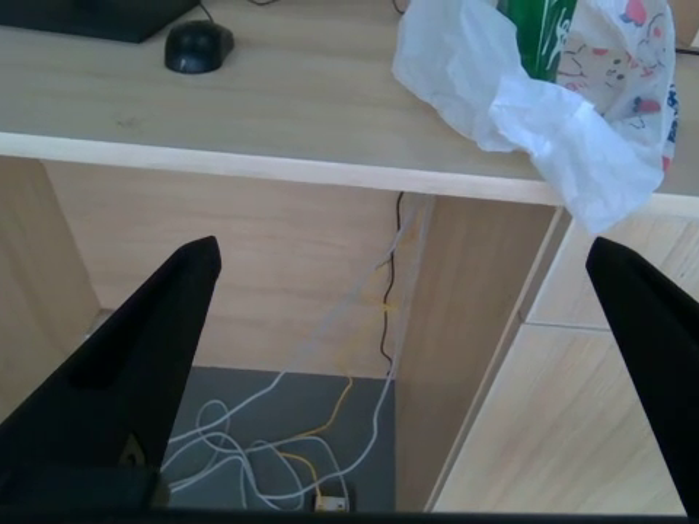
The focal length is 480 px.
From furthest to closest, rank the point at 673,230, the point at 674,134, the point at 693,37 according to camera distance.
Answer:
the point at 693,37
the point at 674,134
the point at 673,230

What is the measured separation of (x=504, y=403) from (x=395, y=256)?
48.2 centimetres

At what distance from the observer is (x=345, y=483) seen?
106.6 cm

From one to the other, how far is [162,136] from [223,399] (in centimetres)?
96.4

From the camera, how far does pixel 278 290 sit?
1.053m

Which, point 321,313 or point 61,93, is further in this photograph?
point 321,313

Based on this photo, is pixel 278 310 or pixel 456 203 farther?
pixel 278 310

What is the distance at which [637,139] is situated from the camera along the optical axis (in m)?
0.333

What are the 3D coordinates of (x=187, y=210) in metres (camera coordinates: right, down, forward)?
(-0.306, -0.097, 0.925)

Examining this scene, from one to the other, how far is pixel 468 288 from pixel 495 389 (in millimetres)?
143

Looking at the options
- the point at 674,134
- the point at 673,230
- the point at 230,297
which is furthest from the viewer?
the point at 230,297

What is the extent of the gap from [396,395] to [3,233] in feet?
2.797

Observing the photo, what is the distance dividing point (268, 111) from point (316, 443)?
91.9cm

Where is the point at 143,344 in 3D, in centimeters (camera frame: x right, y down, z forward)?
(-3.8, 1.5, 9.0)

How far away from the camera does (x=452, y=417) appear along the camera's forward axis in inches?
24.68

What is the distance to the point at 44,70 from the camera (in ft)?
1.348

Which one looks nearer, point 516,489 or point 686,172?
point 686,172

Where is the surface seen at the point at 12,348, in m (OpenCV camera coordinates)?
(-0.588, 0.152, 0.859)

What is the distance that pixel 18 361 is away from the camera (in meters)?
0.876

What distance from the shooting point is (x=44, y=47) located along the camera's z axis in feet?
1.476

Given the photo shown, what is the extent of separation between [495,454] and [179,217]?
699 millimetres

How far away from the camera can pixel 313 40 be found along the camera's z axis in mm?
517

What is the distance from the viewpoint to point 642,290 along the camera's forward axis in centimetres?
10.4
